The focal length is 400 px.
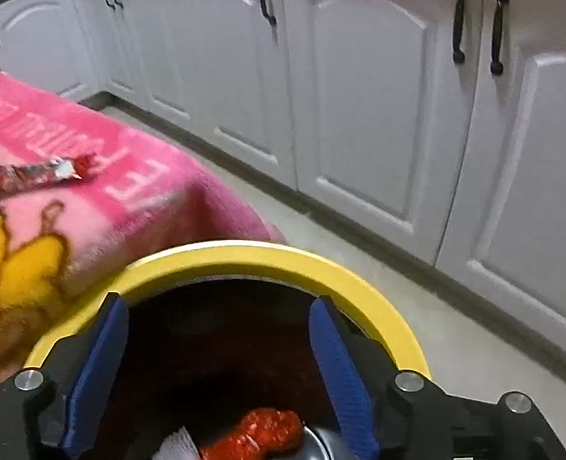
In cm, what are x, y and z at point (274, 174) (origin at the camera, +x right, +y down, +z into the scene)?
(-2.2, -14.7, 103.6)

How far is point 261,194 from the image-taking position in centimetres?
115.1

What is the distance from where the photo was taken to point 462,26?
45.2 cm

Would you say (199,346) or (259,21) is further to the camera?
(259,21)

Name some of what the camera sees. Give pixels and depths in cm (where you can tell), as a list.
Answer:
- red wrapper (44, 173): 29.7 cm
- yellow-rimmed bin (242, 257): 30.1 cm
- white foam net (179, 453)
- pink cartoon blanket (15, 260): 24.1 cm
- red crumpled bag (251, 446): 39.3 cm

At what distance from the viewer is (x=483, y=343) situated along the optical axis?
2.442ft

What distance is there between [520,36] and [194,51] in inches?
32.58

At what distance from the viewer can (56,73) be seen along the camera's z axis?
1.411m

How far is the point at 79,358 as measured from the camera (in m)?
0.083

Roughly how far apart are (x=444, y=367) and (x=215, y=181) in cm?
63.4

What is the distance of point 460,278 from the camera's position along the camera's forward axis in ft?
2.449

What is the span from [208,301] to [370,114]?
20.18 inches

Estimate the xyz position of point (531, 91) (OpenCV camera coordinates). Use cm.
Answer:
(35.4, -17.9, 44.4)

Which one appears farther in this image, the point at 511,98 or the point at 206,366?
the point at 511,98

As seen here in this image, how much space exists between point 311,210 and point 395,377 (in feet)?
3.294

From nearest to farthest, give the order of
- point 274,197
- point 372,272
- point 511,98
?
point 511,98
point 372,272
point 274,197

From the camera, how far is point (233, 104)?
99.4cm

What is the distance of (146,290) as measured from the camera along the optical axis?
0.296m
